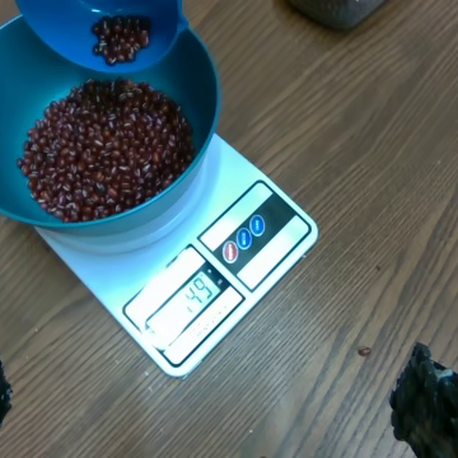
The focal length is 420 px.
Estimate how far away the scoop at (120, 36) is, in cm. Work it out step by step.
Real size ≈ 9.1 cm
Edges: (38, 36), (177, 36)
Apparent size = 177 - 38 = 139 px
Distance from the camera = focal length · real size / apparent size = 420 · 9.1 / 139 = 27.5 cm
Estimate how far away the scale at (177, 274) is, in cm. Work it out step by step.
Real size ≈ 15.1 cm
Edges: (105, 308), (257, 169)
Apparent size = √((257 - 105)² + (308 - 169)²) = 206 px
Distance from the camera = focal length · real size / apparent size = 420 · 15.1 / 206 = 30.8 cm
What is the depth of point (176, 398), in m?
0.28
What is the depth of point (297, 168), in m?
0.34
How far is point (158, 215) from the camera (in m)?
0.27
